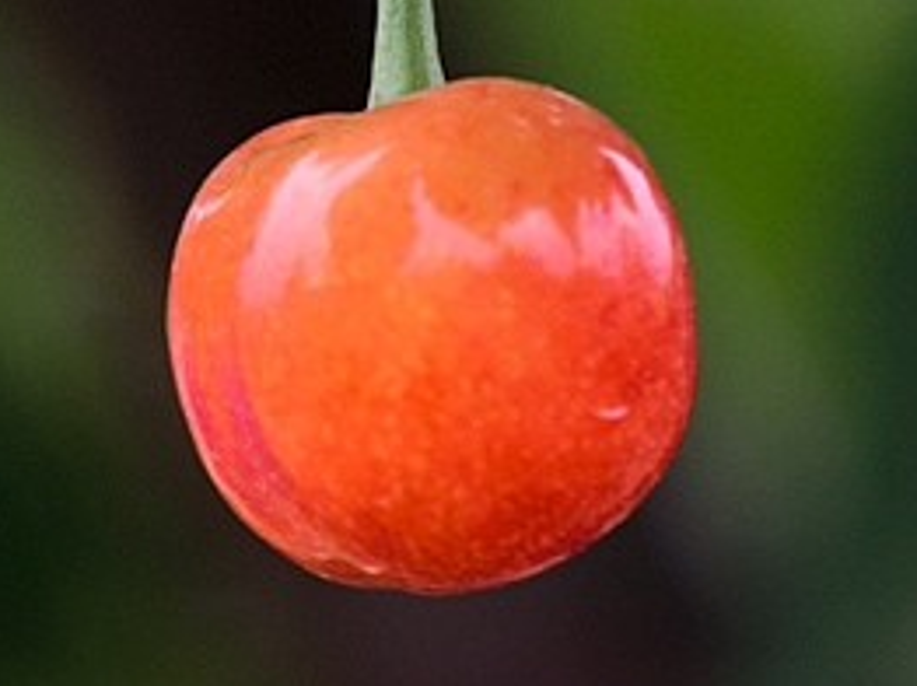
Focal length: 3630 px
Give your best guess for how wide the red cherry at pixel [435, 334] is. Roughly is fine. 2 centimetres
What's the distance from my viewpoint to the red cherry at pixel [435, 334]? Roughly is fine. 14 centimetres
